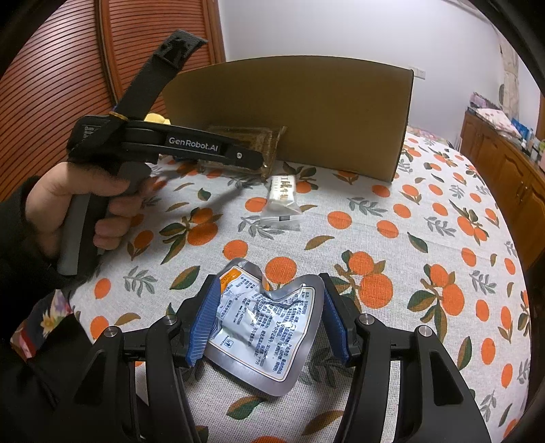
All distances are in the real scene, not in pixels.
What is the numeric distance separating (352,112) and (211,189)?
161 mm

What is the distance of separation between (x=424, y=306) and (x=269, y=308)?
4.07 inches

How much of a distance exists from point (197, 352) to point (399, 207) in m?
0.20

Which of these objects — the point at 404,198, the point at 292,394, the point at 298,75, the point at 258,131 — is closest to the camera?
the point at 292,394

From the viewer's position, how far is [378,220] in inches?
6.29

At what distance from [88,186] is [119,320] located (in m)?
0.10

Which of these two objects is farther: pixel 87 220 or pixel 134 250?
pixel 134 250

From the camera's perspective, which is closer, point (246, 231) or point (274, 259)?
point (274, 259)

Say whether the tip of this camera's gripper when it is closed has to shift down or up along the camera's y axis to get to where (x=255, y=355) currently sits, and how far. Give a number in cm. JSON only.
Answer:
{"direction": "down", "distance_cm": 2.5}

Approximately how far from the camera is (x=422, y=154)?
24.6cm

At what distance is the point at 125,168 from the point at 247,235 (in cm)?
11.2

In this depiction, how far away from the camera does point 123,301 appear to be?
0.12 metres

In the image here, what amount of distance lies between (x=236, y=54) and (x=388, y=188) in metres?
2.35

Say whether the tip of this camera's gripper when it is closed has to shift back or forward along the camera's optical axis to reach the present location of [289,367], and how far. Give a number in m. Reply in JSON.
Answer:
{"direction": "back", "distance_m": 0.049}

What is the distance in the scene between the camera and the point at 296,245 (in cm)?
15.1

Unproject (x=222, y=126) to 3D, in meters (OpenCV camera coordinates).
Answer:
(-0.054, -0.121, 0.231)

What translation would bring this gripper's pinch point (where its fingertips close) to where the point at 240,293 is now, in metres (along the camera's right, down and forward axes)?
(-0.015, 0.000, -0.021)

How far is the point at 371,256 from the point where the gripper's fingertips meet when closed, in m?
0.07

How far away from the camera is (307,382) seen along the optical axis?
0.09 meters

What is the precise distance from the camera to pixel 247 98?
193mm

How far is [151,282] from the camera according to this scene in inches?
5.38

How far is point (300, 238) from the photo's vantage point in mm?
155

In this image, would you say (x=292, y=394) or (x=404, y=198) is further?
(x=404, y=198)

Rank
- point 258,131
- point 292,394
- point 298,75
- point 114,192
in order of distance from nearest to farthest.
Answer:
point 292,394 → point 114,192 → point 298,75 → point 258,131

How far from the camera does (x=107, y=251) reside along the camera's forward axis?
16.2 cm

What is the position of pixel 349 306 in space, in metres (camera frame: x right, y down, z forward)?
(0.037, 0.036, 0.084)

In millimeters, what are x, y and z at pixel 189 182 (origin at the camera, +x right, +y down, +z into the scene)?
(-90, -51, 228)
